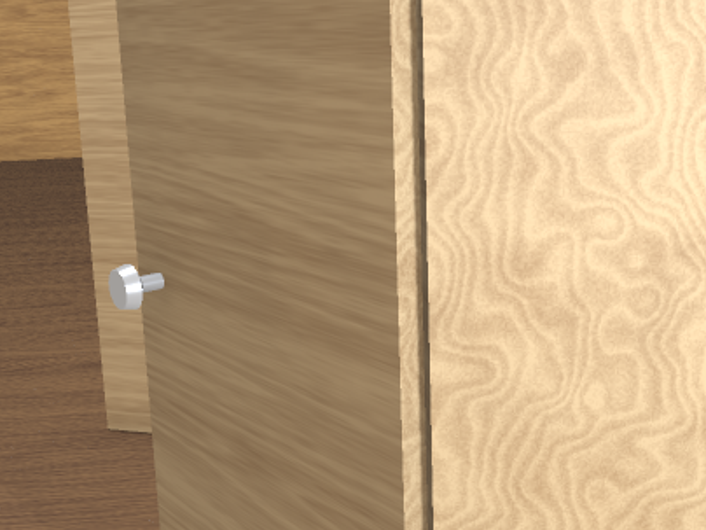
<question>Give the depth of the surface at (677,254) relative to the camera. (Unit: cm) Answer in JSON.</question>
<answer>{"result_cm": 44.4}</answer>
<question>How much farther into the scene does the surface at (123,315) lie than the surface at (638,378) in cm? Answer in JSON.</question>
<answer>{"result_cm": 57.9}</answer>
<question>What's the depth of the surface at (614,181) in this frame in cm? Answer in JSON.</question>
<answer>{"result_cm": 43.2}</answer>
